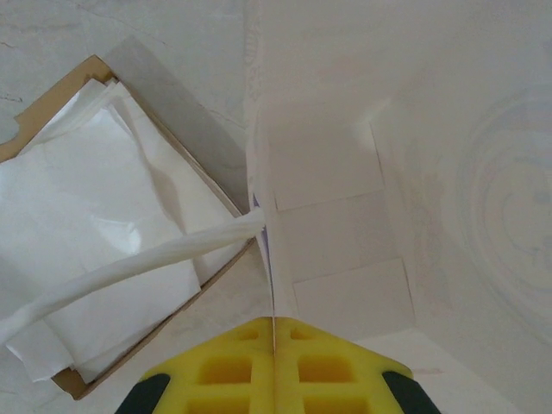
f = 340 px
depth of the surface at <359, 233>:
34 cm
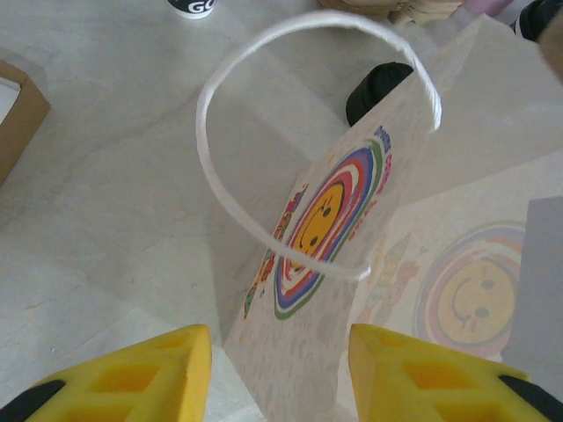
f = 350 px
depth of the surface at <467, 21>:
55 cm
